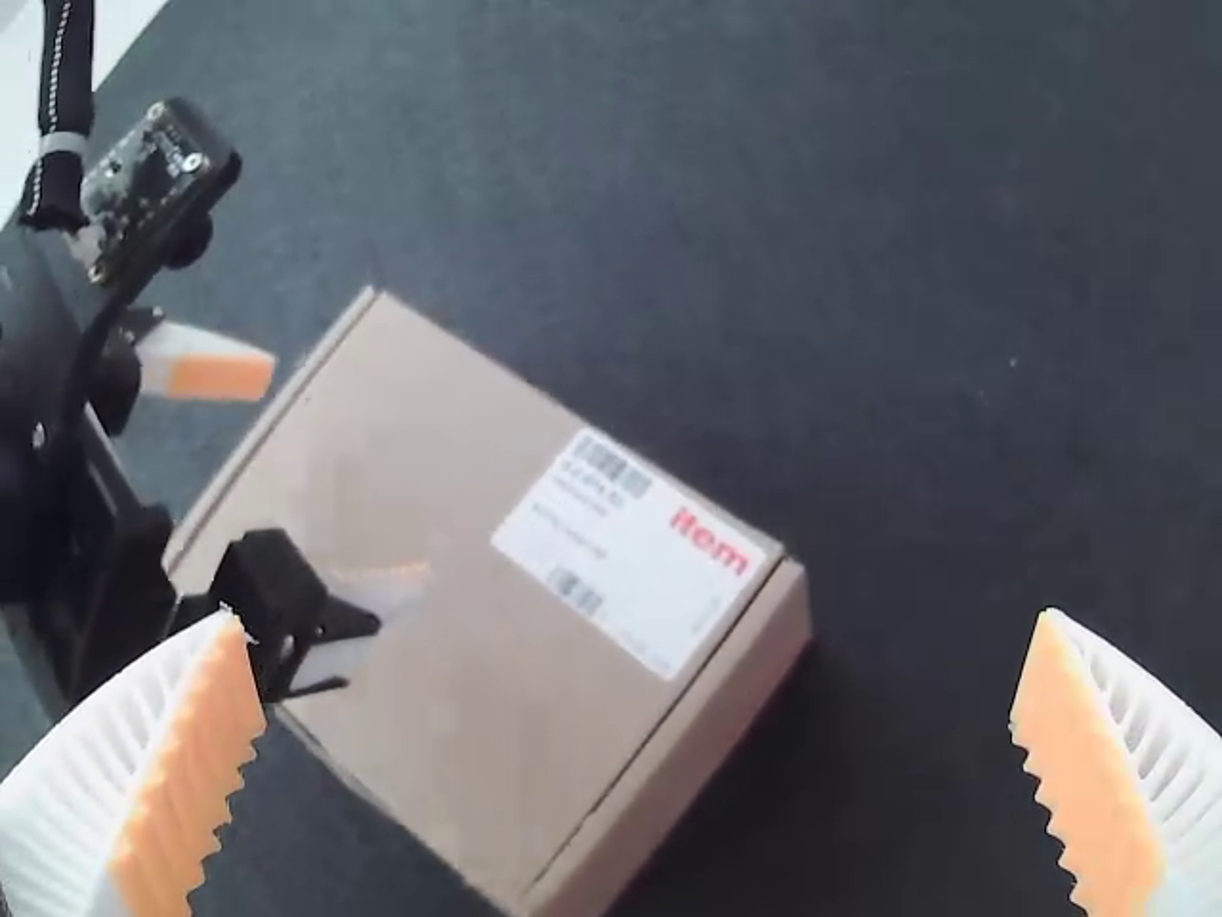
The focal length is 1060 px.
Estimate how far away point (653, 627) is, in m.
0.28
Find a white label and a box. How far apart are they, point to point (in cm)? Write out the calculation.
White label: pixel (631, 545), depth ≈ 29.2 cm
Box: pixel (518, 633), depth ≈ 28.8 cm
Difference across the image ≈ 3.9 cm
Depth difference = 29.2 − 28.8 = 0.4 cm
Total distance = √(difference across the image² + depth difference²) = √(3.9² + 0.4²) = 3.9 cm
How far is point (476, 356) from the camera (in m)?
0.32
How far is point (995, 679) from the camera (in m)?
0.34
